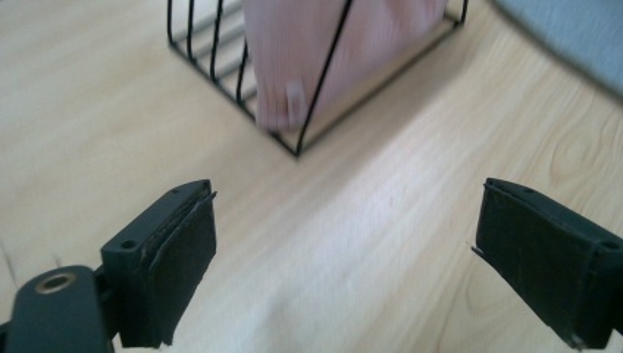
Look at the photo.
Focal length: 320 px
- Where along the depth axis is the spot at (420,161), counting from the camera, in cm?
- Roughly 20 centimeters from the viewpoint.
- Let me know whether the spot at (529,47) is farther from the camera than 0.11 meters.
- Yes
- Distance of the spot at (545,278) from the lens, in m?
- It's 0.07 meters away.
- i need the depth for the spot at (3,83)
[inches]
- That's 10 inches.
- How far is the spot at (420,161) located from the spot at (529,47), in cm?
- Around 15 centimeters.
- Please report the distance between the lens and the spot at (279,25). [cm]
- It's 16 centimeters away.
